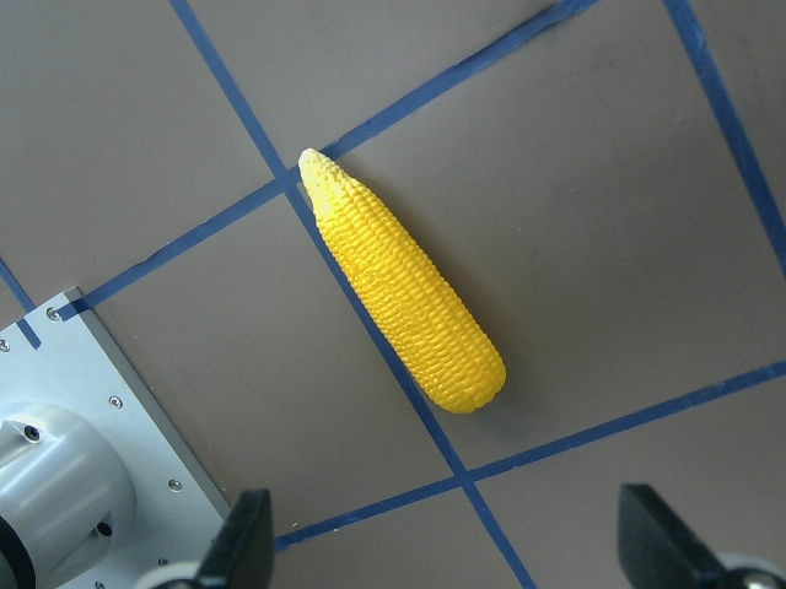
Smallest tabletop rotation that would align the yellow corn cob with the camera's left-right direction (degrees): 52
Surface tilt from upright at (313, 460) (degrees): 90
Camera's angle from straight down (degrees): 22
